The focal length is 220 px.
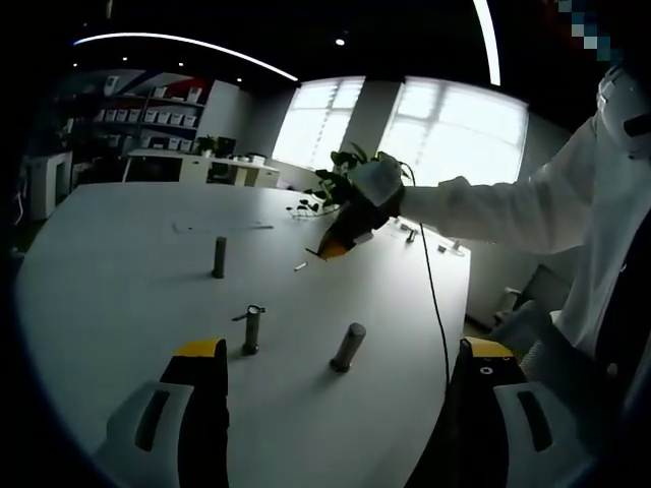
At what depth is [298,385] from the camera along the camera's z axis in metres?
0.19

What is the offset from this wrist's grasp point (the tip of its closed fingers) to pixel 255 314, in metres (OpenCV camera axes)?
(-0.085, 0.006, 0.077)

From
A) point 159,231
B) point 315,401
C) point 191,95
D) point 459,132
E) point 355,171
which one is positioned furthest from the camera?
point 191,95

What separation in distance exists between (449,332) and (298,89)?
15.597ft

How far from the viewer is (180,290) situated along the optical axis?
0.810 feet

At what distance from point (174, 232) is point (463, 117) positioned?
2812mm

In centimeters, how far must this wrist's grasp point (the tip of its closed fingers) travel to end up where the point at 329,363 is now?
14.7

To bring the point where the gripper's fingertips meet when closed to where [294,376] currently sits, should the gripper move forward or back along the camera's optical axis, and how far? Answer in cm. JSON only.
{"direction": "forward", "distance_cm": 8.7}

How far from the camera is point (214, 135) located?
154.59 inches

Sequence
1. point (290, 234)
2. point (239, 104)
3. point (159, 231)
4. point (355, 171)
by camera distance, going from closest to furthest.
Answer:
1. point (355, 171)
2. point (159, 231)
3. point (290, 234)
4. point (239, 104)

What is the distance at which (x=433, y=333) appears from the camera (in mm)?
358

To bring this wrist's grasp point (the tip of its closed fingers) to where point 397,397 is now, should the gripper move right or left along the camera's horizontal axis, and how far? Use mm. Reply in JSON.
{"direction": "right", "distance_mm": 67}

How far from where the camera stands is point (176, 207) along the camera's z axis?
1.649 feet

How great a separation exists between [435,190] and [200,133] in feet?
17.39

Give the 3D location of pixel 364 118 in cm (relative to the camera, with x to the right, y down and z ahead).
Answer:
(36.0, -183.6, 263.5)

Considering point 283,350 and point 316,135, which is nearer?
point 283,350

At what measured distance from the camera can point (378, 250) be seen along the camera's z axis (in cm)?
74.5

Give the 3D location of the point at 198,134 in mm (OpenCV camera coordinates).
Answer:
(-3176, -2574, 3606)

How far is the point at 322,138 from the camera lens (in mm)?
3223

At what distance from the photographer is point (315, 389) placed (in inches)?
7.65

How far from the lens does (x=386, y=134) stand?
2.49 metres

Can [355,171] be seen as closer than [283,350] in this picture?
No

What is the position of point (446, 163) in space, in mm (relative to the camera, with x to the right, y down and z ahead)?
(1223, -976, 2114)

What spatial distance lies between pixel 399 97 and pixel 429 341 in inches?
119.50

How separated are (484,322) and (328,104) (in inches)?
156.93

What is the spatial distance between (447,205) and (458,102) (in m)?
2.65

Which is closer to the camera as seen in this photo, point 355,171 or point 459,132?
point 355,171
